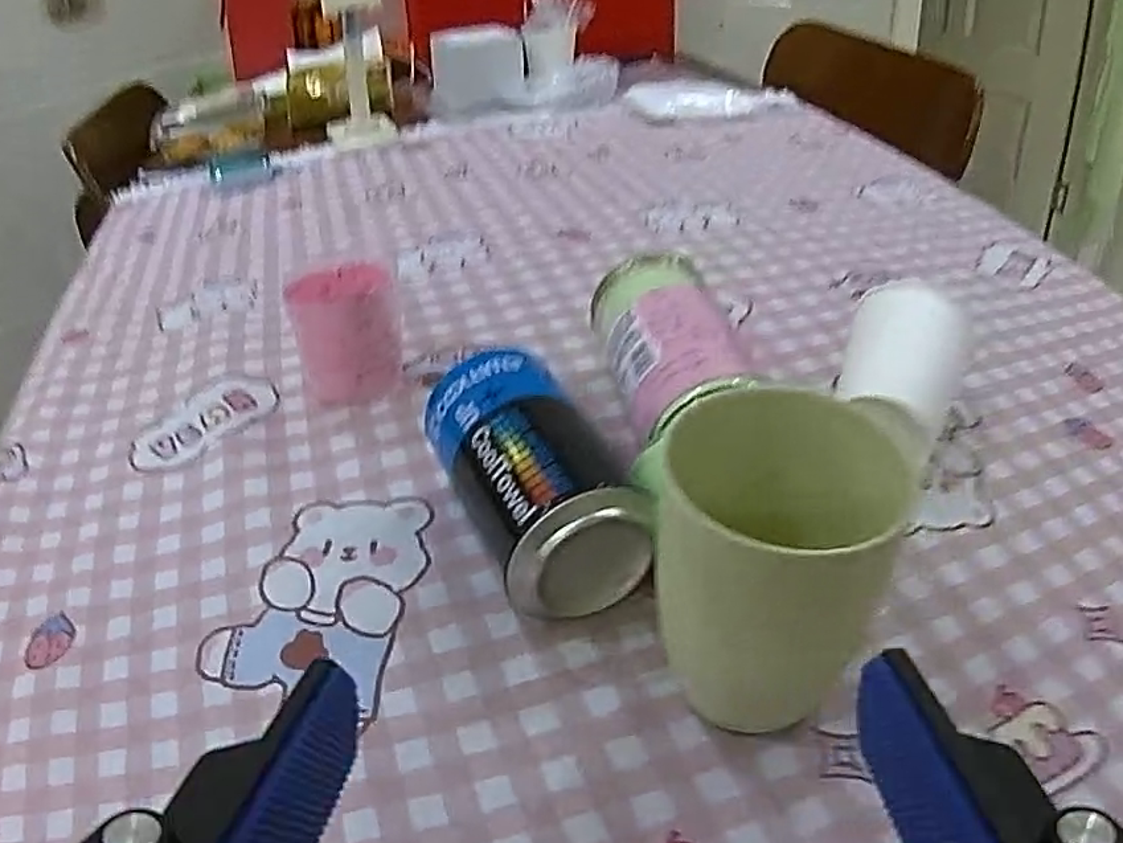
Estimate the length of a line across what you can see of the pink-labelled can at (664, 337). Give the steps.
Real size ≈ 6.3 cm
Edge pixels: (610, 367), (721, 306)
Size in pixels = √((721 - 610)² + (367 - 306)²) = 127 px
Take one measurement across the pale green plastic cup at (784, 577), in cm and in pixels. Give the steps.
Real size ≈ 11.9 cm
Edge pixels: (781, 729), (790, 388)
Size in pixels = √((790 - 781)² + (729 - 388)²) = 341 px
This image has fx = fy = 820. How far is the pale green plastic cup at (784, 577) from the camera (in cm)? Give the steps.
Distance from the camera = focal length · real size / size in pixels = 820 · 11.9 / 341 = 28.6 cm
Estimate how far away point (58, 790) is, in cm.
24.4
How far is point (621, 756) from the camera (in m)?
0.275
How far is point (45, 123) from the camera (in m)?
1.065
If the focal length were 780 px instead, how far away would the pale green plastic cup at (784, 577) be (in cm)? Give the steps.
Distance from the camera = focal length · real size / size in pixels = 780 · 11.9 / 341 = 27.2 cm
